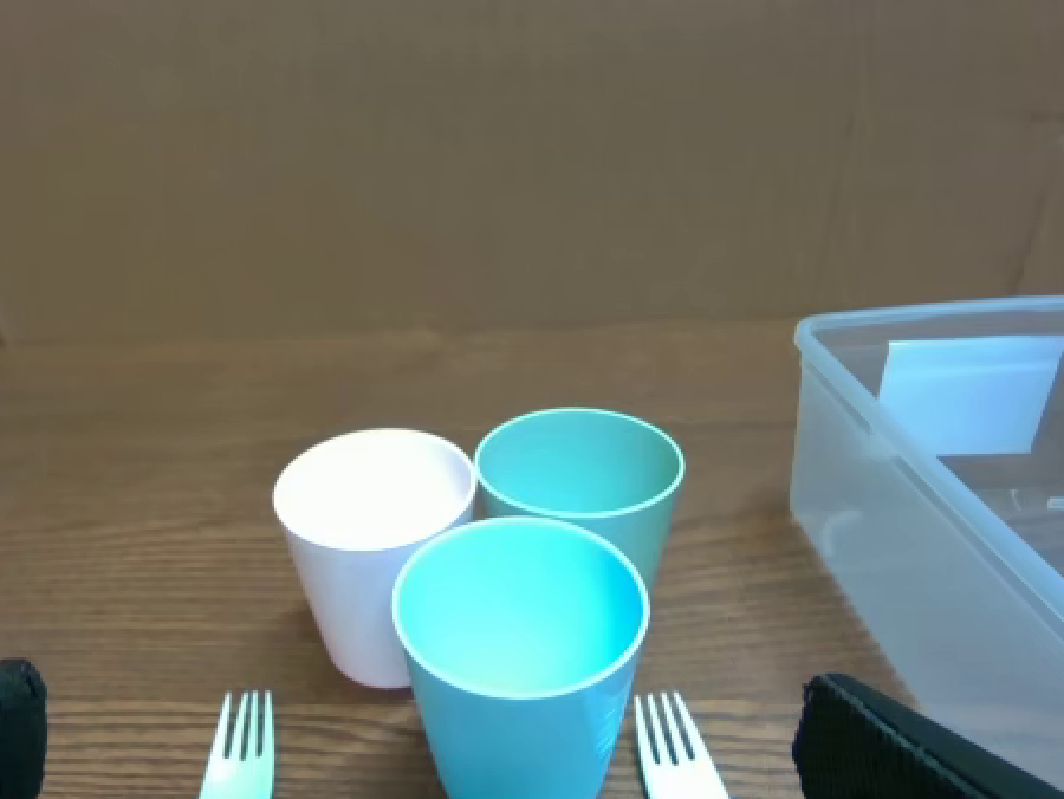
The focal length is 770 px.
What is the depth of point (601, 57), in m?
0.511
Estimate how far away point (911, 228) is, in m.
0.556
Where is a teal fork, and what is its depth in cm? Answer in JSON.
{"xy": [239, 771], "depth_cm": 27.4}
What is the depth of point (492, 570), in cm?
26.5
